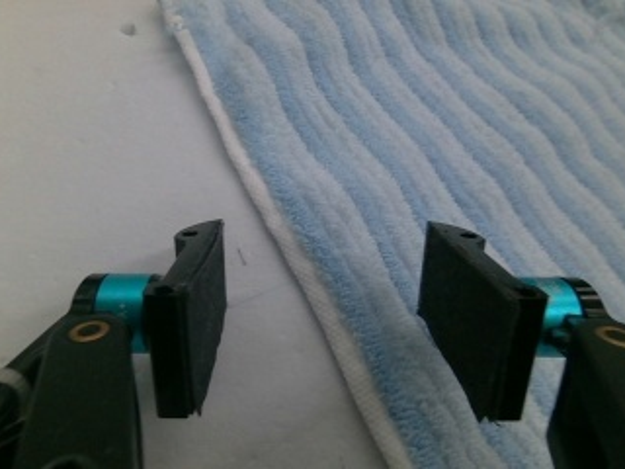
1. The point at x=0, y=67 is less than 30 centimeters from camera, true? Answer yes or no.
Yes.
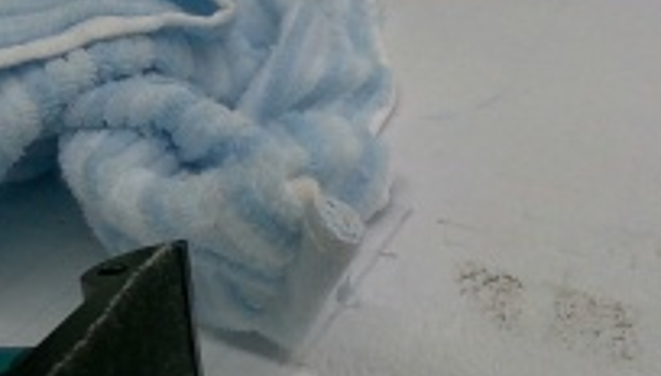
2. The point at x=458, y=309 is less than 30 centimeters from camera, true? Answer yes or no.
Yes.
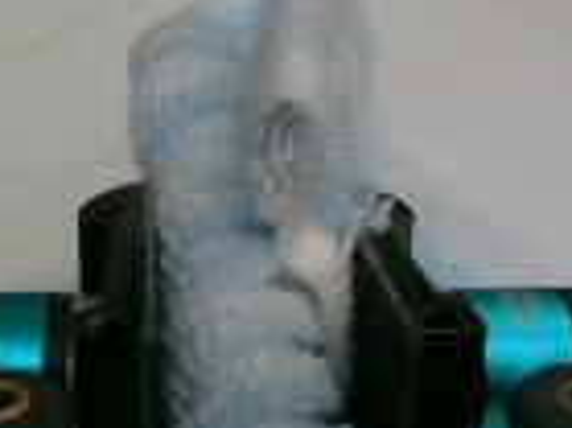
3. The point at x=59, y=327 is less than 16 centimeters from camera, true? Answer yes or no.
Yes.
